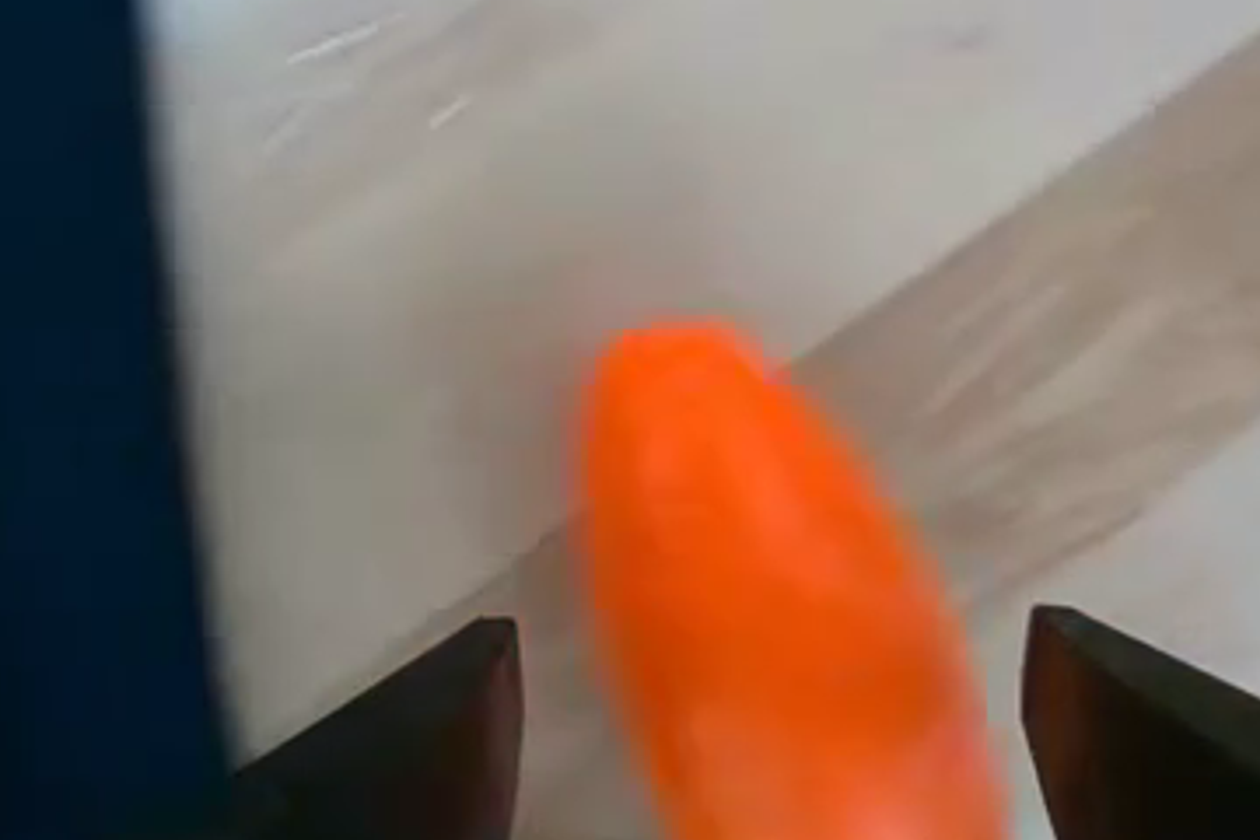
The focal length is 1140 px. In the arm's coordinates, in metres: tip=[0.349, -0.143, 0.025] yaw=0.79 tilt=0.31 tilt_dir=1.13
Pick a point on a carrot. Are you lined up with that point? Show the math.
Carrot: pixel (782, 684)
Spot straight below the gripper: (766, 664)
Offset right in the picture ≈ -0.001 m
Offset up in the picture ≈ 0.001 m
Picture right, in the arm's axes = (cos(yaw), sin(yaw)) = (cos(0.79), sin(0.79)) = (0.704, 0.710)
Picture up, in the arm's axes = (-sin(yaw), cos(yaw)) = (-0.710, 0.704)
Move = offset right · picture right + offset up · picture up = -0.001 · (0.704, 0.710) + 0.001 · (-0.710, 0.704) = (-0.001, 0.000) m
Goal = tip + move = (0.349, -0.143) + (-0.001, 0.000) = (0.348, -0.143) m
Distance to move = √((-0.001)² + 0.000²) = 0.001 m
Lined up (within 0.02 m)? 0.001 < 0.02, so yes
